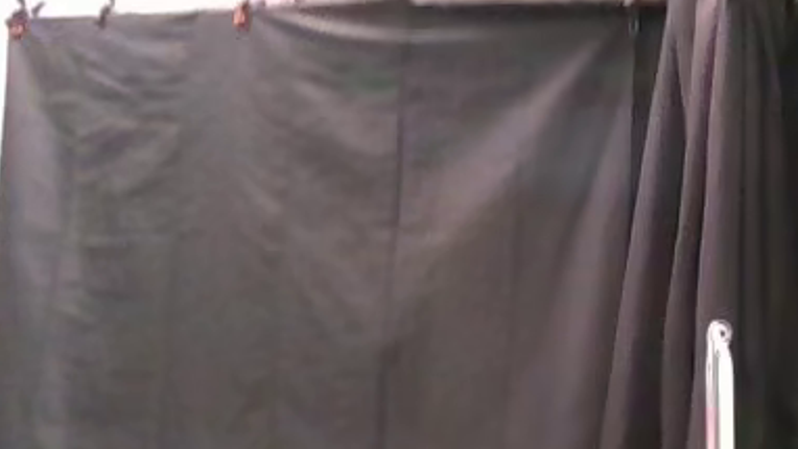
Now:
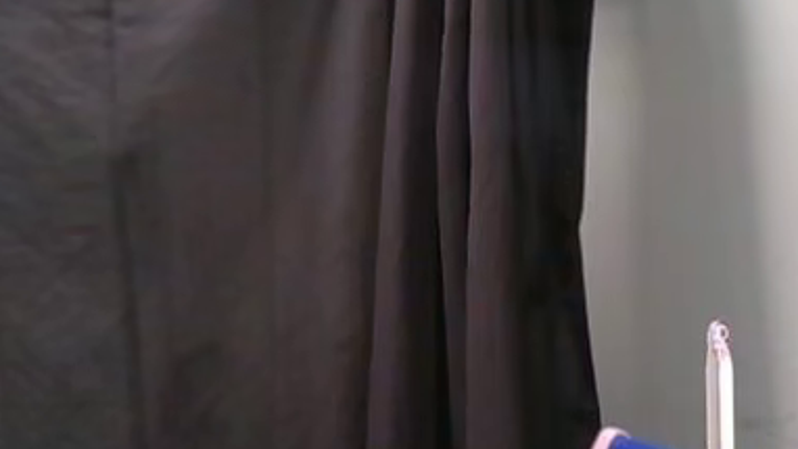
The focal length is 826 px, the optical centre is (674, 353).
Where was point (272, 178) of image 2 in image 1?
[512, 368]
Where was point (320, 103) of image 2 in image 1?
[561, 298]
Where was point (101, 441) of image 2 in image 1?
out of view
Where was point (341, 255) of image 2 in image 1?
[568, 446]
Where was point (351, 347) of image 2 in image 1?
out of view
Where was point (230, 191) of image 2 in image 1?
[475, 379]
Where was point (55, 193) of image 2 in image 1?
[332, 379]
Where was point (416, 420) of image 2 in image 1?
out of view
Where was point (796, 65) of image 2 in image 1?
out of view
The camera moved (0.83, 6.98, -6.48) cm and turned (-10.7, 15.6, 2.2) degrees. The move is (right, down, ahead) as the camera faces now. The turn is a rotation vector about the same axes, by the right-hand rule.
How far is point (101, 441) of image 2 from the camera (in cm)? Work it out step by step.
Match in image 1: out of view, so can't triangulate
Depth: about 116.4 cm
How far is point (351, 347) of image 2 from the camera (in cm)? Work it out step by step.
Match in image 1: out of view, so can't triangulate
Depth: about 117.5 cm
